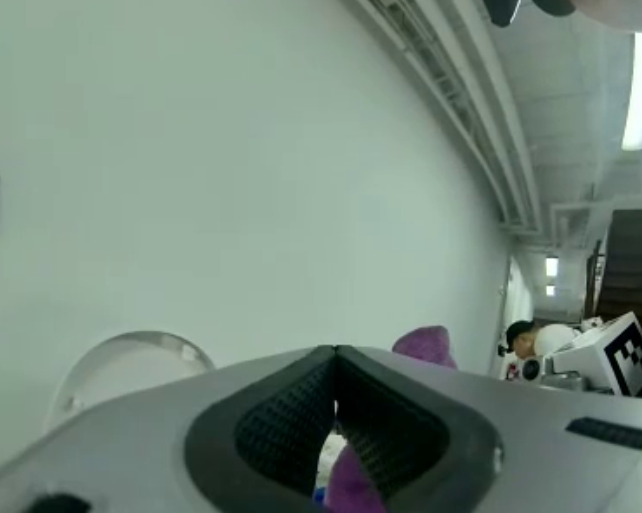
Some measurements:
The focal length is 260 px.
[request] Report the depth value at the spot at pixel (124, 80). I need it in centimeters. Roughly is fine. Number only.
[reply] 49
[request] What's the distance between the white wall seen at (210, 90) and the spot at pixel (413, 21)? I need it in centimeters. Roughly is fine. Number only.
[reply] 116
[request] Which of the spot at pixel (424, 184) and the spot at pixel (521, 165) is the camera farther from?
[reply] spot at pixel (521, 165)
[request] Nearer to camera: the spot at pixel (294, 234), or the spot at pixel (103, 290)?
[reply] spot at pixel (103, 290)
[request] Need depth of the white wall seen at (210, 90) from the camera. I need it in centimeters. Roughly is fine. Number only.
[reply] 64
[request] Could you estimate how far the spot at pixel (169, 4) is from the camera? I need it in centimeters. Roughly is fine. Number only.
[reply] 50
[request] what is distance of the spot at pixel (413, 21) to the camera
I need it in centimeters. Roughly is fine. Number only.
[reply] 101
